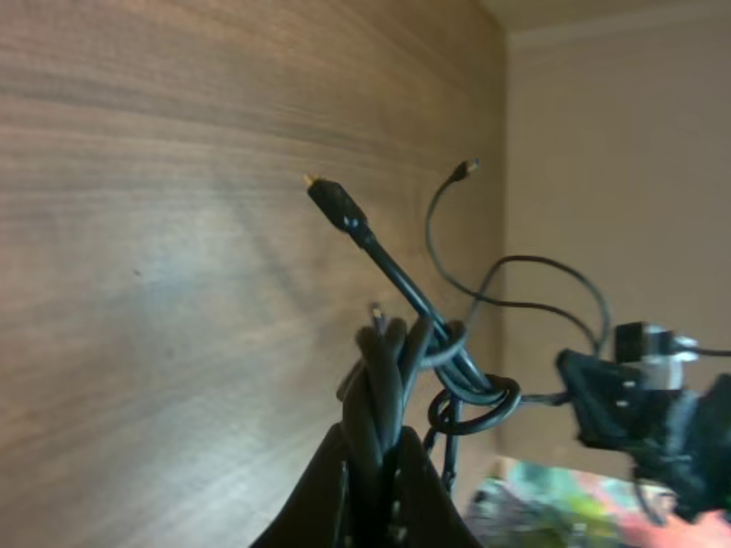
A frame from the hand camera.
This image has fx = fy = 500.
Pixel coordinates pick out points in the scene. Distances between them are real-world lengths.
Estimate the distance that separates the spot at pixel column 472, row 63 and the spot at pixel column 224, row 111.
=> ~49.1 cm
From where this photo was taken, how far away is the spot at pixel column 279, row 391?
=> ~37.9 cm
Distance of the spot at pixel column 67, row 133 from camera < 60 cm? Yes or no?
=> yes
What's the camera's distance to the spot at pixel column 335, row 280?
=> ~43.6 cm
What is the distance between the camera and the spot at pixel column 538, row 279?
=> ~88.4 cm
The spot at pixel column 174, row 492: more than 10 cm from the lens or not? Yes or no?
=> yes
